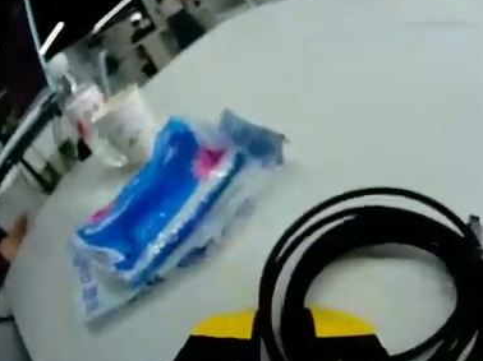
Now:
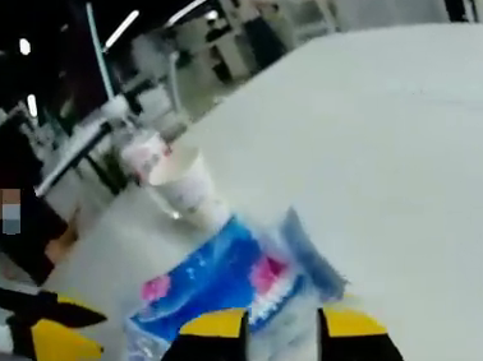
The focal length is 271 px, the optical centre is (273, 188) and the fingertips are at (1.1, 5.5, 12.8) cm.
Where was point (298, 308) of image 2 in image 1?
[242, 178]
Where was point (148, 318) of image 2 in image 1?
[94, 229]
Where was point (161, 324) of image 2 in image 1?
[106, 233]
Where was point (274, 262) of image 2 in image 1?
[212, 152]
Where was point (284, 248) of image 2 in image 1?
[221, 134]
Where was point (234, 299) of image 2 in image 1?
[178, 195]
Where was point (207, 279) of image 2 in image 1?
[148, 180]
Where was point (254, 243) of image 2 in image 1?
[192, 137]
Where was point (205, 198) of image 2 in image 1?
[143, 130]
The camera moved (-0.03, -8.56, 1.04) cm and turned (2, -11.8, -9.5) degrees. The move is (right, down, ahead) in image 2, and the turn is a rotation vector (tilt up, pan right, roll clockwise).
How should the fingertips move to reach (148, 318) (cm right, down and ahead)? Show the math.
Same point in image 1: (94, 229)
Lens distortion: too large to triangulate
Depth ~ 18.1 cm
Right of the camera ~ -9.9 cm
Down from the camera ~ 10.3 cm
Offset = (right, down, depth) - fingertips = (-9.9, 10.3, 18.1) - (1.1, 5.5, 12.8) = (-11.0, 4.8, 5.3) cm
Between the fingers? no
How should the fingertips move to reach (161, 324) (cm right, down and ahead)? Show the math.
Same point in image 1: (106, 233)
Lens distortion: too large to triangulate
Depth ~ 18.2 cm
Right of the camera ~ -8.8 cm
Down from the camera ~ 10.8 cm
Offset = (right, down, depth) - fingertips = (-8.8, 10.8, 18.2) - (1.1, 5.5, 12.8) = (-9.9, 5.3, 5.4) cm
Between the fingers? no
